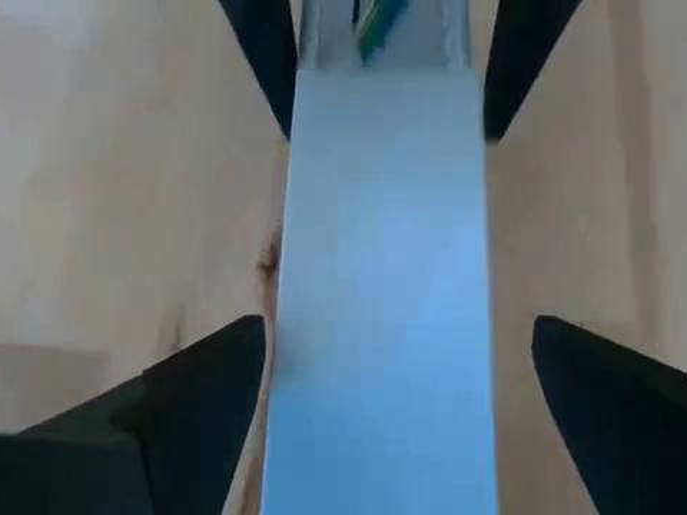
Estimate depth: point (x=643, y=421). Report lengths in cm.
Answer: 6.8 cm
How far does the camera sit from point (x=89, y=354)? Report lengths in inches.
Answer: 6.0 in
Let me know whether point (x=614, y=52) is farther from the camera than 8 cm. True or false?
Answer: true
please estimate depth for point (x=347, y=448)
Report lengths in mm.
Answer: 100 mm
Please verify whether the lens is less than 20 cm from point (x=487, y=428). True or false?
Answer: true
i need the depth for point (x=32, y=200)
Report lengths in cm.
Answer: 16.8 cm
